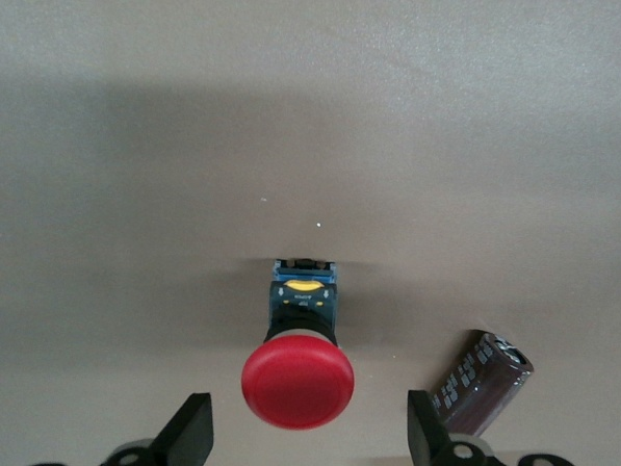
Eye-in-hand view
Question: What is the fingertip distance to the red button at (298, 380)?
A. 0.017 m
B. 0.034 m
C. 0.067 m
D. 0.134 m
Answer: B. 0.034 m

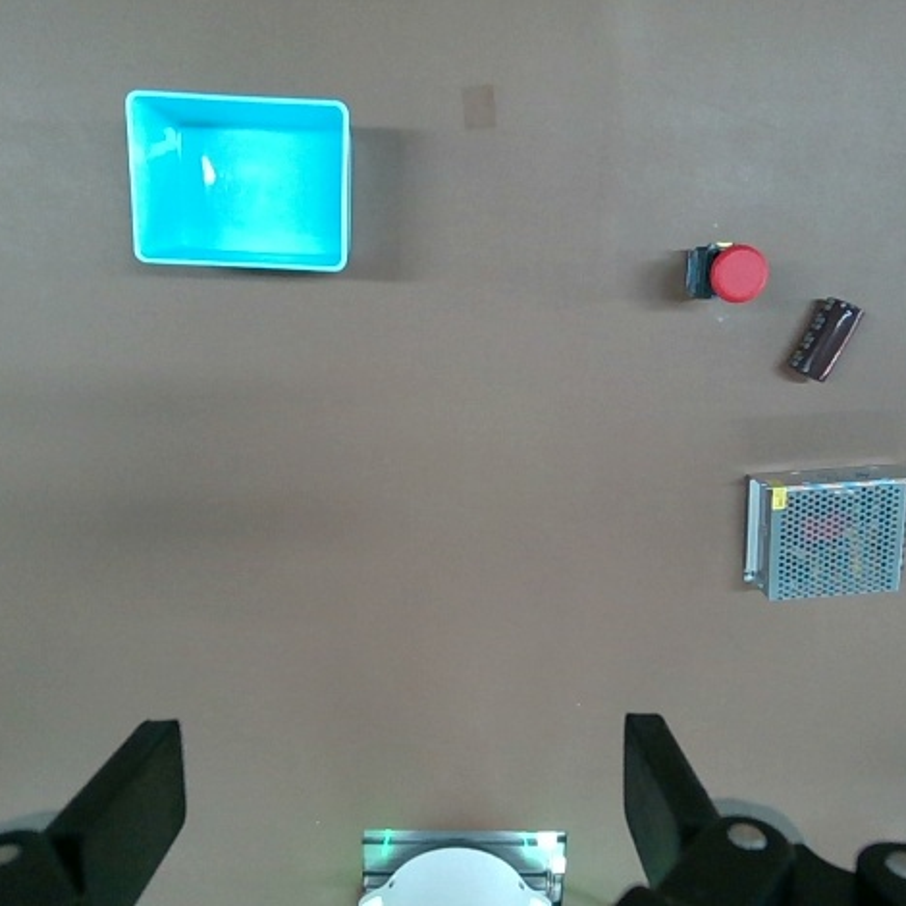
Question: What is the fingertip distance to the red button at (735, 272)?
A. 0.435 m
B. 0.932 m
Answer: A. 0.435 m

